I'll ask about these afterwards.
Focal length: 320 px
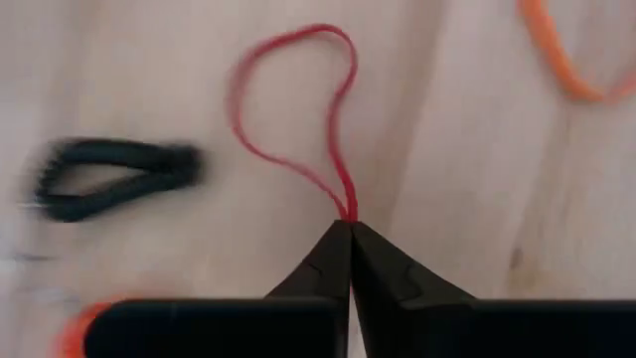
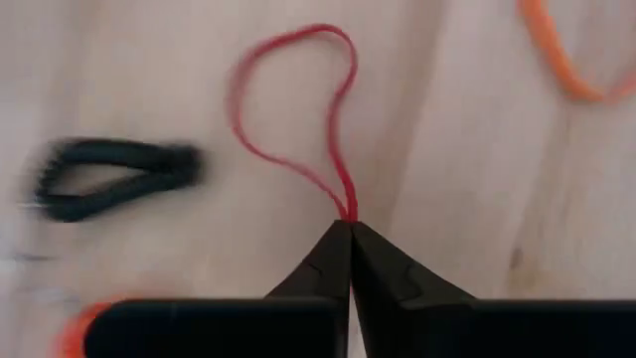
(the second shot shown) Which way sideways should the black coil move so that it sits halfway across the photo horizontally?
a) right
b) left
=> a)
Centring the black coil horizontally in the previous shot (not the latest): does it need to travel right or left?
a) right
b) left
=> a)
